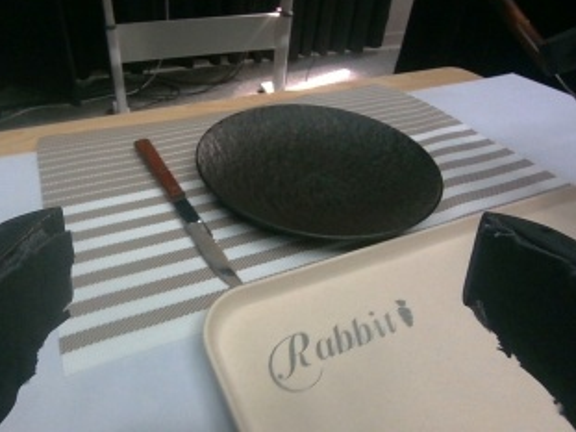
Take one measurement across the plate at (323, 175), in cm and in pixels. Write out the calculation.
Real size ≈ 20.2 cm
Edges: (196, 151), (441, 192)
Apparent size = √((441 − 196)² + (192 − 151)²) = 248 px
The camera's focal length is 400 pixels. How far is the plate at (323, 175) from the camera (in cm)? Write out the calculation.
Depth = focal length × real size ÷ apparent size = 400 × 20.2 ÷ 248 = 32.6 cm
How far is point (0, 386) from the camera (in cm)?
6.8
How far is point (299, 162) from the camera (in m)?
0.371
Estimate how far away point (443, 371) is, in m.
0.219
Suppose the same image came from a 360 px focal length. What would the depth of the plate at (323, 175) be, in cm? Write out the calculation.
Depth = focal length × real size ÷ apparent size = 360 × 20.2 ÷ 248 = 29.3 cm
